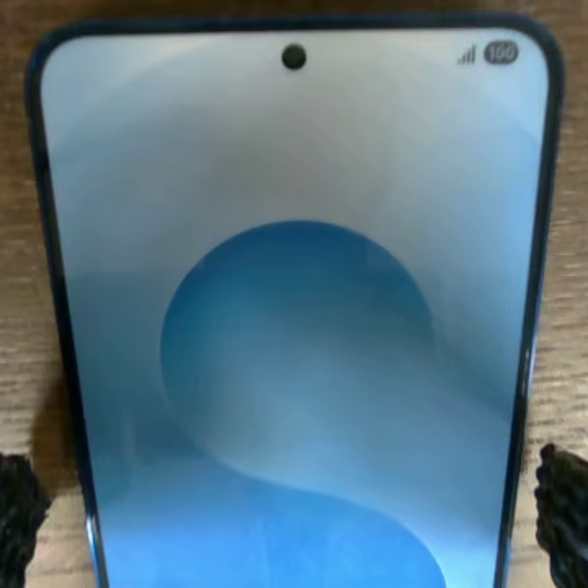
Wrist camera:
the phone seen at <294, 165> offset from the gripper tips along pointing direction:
0.7 centimeters
